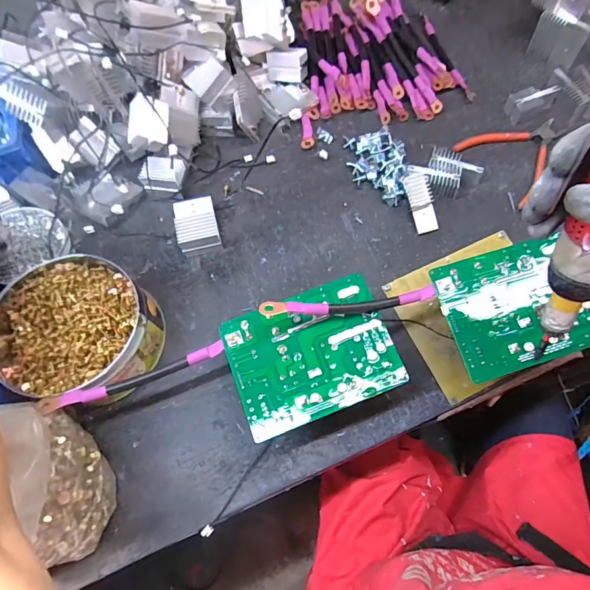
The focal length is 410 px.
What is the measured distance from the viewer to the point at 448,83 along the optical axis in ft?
1.965

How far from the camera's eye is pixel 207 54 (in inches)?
21.84

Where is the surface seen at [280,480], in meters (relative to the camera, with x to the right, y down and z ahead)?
(-0.013, 0.189, 0.407)

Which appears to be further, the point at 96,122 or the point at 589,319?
the point at 96,122

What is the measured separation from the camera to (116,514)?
422mm

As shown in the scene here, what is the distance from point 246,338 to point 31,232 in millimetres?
331

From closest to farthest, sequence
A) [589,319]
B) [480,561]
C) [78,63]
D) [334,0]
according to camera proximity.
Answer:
[589,319]
[480,561]
[78,63]
[334,0]

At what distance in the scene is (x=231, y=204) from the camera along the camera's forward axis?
1.841ft

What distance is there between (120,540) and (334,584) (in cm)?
26.8

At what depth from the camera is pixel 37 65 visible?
1.856 ft

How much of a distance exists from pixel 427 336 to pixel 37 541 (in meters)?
0.411

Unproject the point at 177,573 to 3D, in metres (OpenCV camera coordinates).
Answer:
(-0.296, 0.722, 1.054)

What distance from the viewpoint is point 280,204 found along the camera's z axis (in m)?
0.555

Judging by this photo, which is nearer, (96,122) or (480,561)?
(480,561)

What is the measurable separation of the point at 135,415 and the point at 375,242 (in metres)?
0.336

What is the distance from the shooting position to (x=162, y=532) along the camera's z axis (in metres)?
0.406

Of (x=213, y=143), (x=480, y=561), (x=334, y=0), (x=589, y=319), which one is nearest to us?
(x=589, y=319)

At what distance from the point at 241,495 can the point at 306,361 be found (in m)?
0.150

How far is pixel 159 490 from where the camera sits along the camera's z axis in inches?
16.76

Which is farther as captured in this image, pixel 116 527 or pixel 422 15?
pixel 422 15

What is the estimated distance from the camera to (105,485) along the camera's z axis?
1.378 feet

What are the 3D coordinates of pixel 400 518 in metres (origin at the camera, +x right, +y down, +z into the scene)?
(0.142, 0.301, 0.512)

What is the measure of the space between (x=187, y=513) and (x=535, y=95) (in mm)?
669
